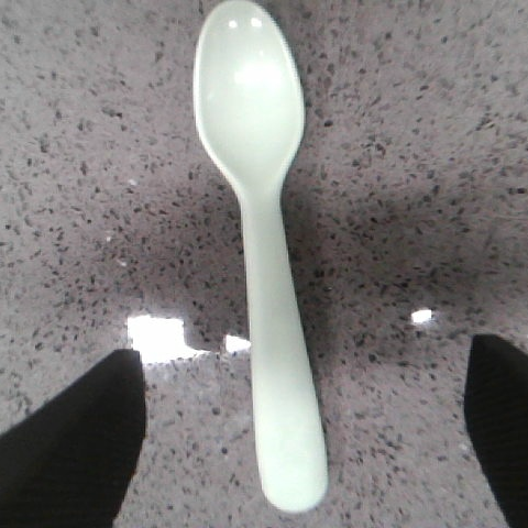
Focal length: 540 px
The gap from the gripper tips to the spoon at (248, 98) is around 3 in.
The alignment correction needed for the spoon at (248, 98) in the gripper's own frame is 1 in to the left and 2 in up.
